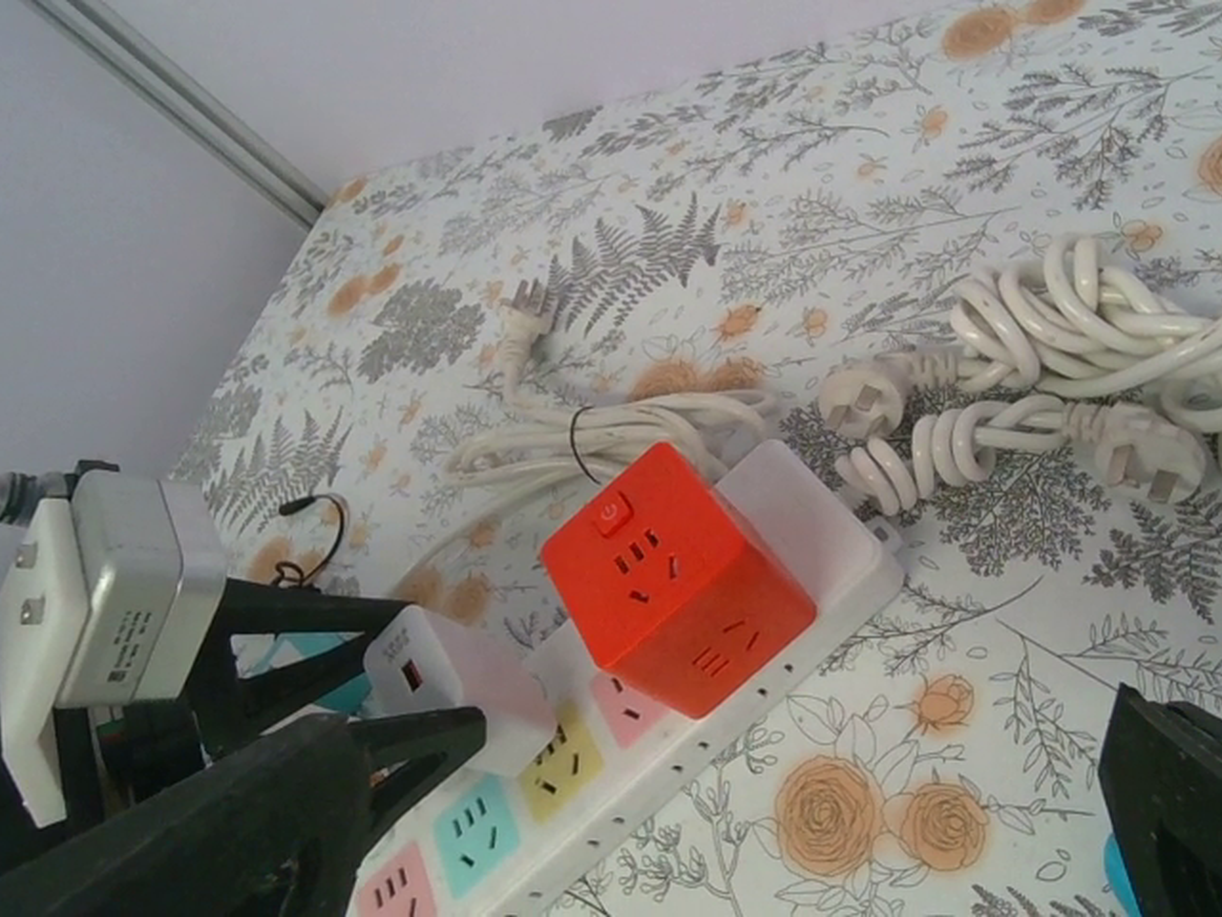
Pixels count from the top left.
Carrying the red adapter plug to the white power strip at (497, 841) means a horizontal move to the left in the frame.
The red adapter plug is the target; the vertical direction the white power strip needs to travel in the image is up.
